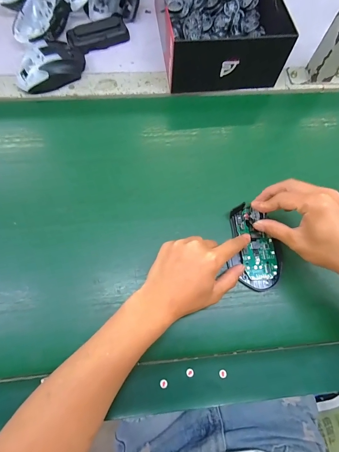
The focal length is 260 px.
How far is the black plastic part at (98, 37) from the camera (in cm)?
46.7
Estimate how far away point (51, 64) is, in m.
0.41
